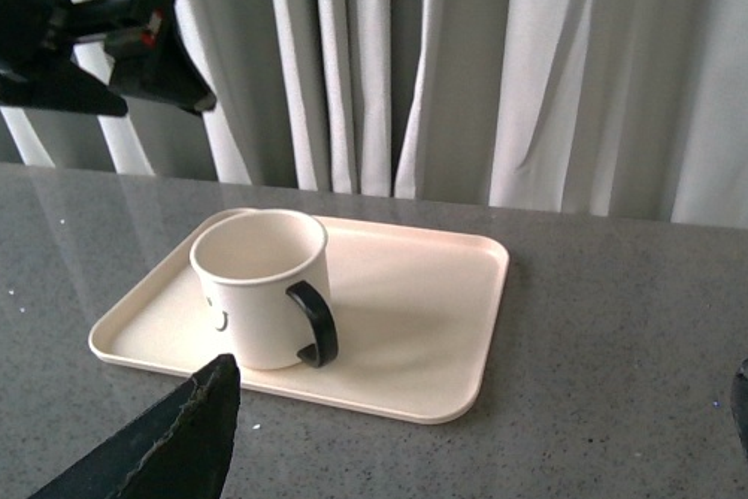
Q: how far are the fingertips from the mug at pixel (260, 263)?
Around 0.386 m, I'd say.
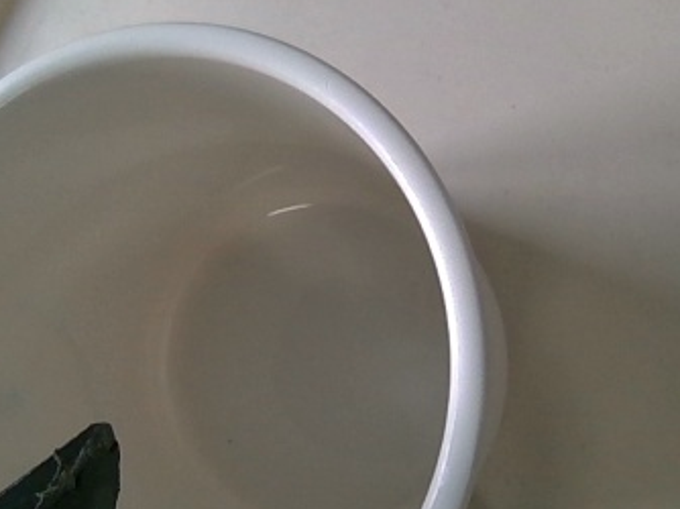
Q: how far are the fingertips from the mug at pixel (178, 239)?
Around 0.101 m, I'd say.
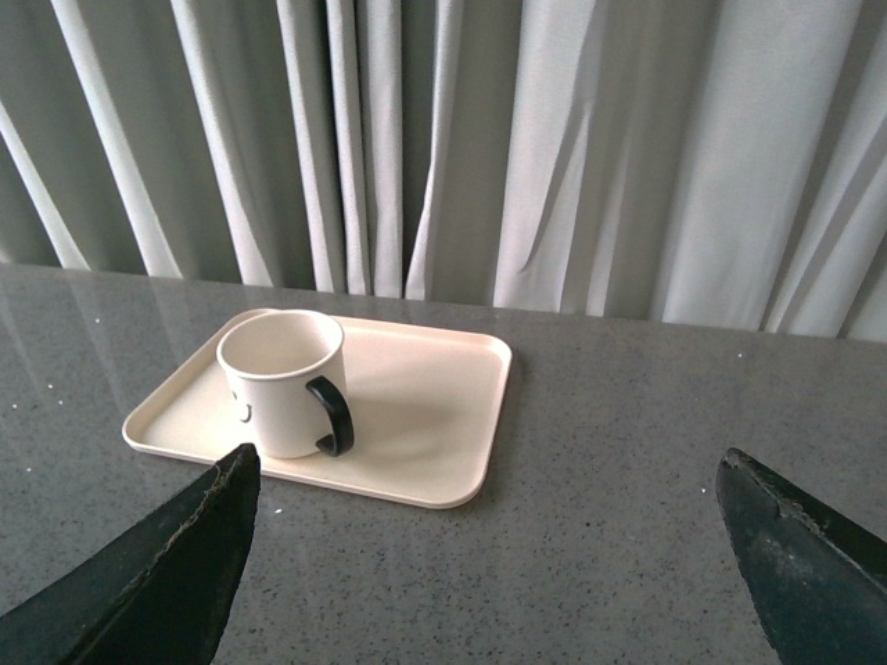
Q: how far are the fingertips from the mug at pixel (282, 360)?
Around 0.382 m, I'd say.
